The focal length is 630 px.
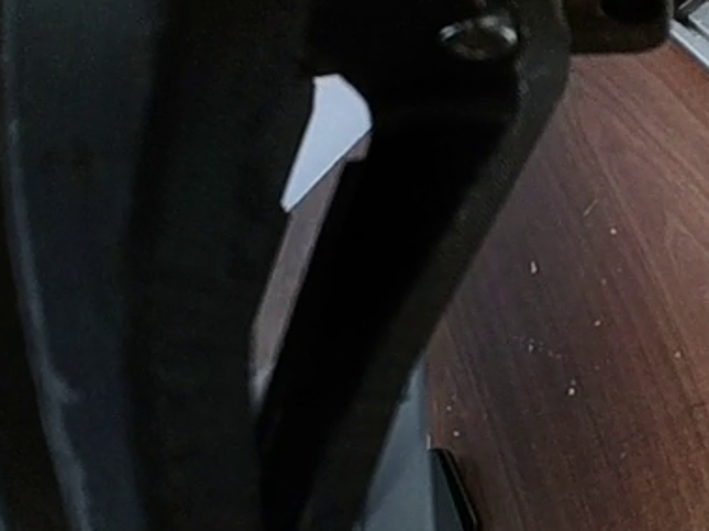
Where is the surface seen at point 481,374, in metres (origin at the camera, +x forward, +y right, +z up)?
(0.411, 0.085, -0.073)

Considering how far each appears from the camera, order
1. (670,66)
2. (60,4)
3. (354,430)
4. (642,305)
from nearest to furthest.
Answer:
(60,4) → (354,430) → (642,305) → (670,66)

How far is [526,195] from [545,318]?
0.377 ft

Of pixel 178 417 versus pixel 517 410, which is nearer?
pixel 178 417

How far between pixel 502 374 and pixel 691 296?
135 mm

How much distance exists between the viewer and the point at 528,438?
1.158ft

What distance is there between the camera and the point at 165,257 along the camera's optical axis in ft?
0.105

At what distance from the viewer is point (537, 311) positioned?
398 mm

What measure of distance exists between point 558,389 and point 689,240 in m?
0.118

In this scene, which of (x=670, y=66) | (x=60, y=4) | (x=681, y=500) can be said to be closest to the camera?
(x=60, y=4)

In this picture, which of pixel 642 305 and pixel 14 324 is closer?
pixel 14 324

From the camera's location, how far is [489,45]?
55mm

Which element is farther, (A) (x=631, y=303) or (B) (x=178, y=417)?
(A) (x=631, y=303)

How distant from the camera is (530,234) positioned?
0.440 m

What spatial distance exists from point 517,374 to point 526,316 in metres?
0.041

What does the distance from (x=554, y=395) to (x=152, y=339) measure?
35.3 centimetres

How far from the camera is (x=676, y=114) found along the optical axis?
381 millimetres

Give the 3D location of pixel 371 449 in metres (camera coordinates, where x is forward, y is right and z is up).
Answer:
(0.056, 0.002, -0.017)

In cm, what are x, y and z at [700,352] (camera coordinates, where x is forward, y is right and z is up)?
(29.0, 17.9, -4.1)

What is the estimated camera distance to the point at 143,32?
2.9cm

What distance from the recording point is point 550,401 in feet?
1.163

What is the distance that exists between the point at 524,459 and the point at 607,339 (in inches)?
3.37

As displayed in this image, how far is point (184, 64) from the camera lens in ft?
0.097
